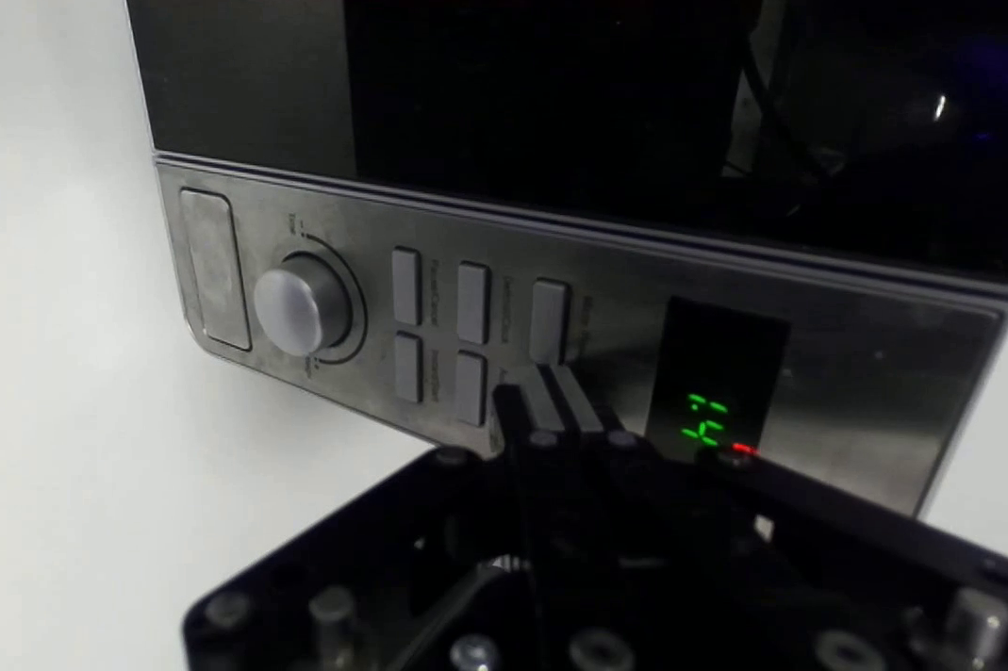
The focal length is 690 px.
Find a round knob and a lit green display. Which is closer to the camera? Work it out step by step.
Round knob: pixel (303, 303), depth ≈ 20.3 cm
Lit green display: pixel (716, 406), depth ≈ 14.6 cm
Depths: 14.6 < 20.3
Answer: lit green display
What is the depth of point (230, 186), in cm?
22.2
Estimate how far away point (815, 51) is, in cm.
11.5
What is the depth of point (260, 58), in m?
0.20
